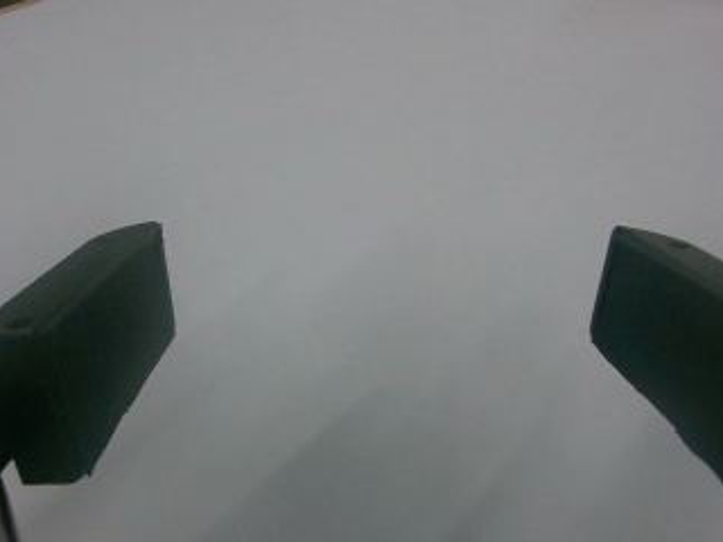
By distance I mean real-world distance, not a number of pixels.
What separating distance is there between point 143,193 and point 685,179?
0.207 m

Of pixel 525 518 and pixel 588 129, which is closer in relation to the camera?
pixel 525 518

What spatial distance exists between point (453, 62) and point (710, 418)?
0.727 feet

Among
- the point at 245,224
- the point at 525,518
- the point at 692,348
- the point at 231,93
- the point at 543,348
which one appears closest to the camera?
the point at 692,348

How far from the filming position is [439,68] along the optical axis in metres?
0.248

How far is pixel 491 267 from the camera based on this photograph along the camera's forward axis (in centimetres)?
16.0

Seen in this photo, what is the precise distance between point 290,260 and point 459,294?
0.057m

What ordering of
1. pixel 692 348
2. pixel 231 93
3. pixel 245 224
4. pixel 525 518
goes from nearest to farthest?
1. pixel 692 348
2. pixel 525 518
3. pixel 245 224
4. pixel 231 93

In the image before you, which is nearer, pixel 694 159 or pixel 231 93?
pixel 694 159

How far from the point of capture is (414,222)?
0.573 feet

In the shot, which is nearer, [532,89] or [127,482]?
[127,482]

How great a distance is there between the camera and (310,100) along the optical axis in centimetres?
23.1

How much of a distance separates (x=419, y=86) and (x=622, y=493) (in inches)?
7.43

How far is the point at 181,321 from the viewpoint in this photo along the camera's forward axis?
14.9cm

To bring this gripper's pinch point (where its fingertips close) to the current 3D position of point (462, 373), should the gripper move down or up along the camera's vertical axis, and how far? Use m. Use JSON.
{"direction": "down", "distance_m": 0.033}

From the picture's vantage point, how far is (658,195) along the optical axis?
0.180 metres

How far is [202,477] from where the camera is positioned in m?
0.119

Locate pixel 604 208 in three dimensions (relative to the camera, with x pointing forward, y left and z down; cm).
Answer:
(17.6, -8.7, -2.2)

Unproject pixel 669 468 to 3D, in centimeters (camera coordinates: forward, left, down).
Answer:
(11.7, -7.3, 4.7)

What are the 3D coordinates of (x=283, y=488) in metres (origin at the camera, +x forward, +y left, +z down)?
(0.117, 0.019, 0.052)

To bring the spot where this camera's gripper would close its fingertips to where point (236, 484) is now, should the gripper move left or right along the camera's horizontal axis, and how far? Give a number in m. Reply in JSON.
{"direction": "left", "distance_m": 0.033}

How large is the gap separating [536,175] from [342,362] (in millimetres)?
109

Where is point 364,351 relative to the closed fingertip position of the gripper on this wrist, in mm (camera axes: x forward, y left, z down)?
(33, 1, 28)

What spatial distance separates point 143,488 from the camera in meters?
0.118

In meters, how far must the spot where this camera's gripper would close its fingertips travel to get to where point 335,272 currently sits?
0.054

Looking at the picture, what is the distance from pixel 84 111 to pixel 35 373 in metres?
0.212

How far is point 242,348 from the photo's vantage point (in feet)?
0.467
